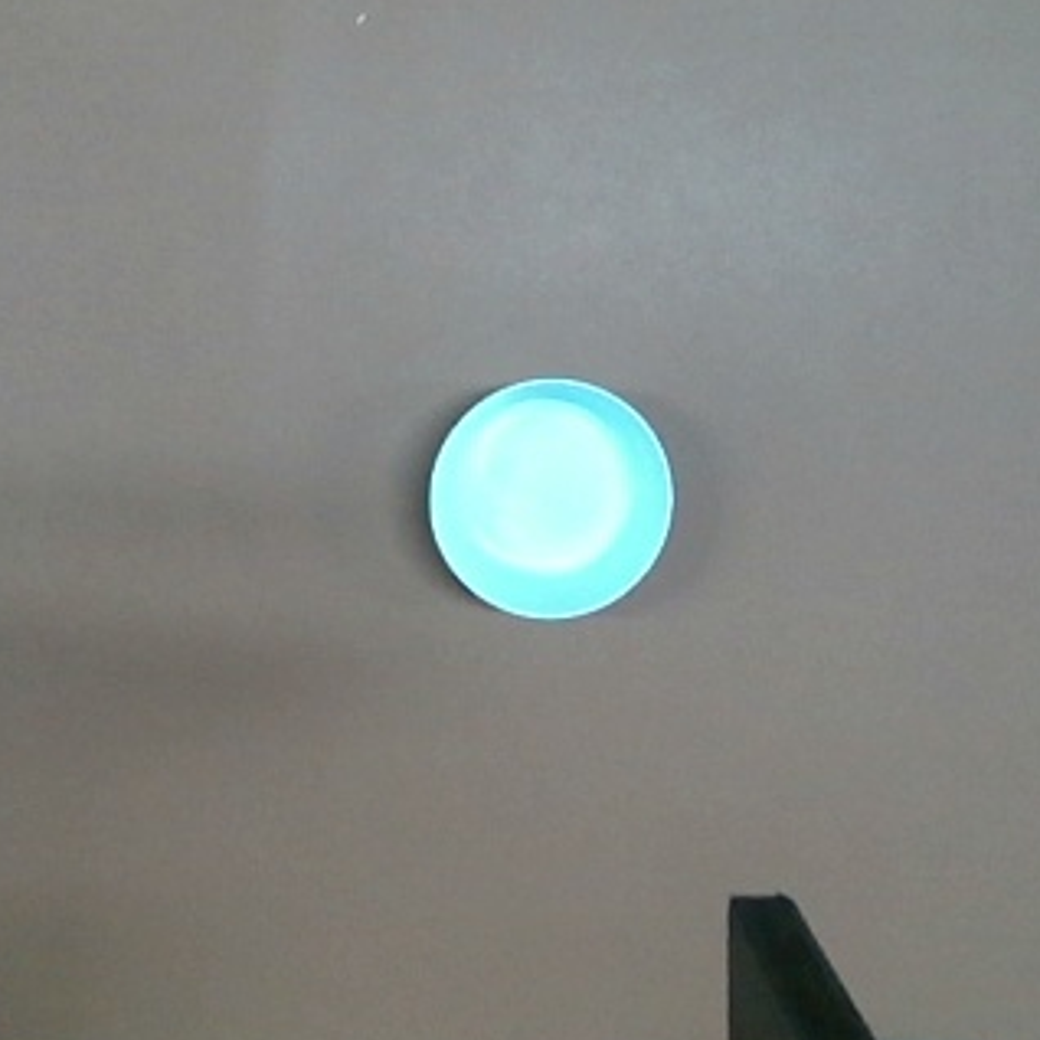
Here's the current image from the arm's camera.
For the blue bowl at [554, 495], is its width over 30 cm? No
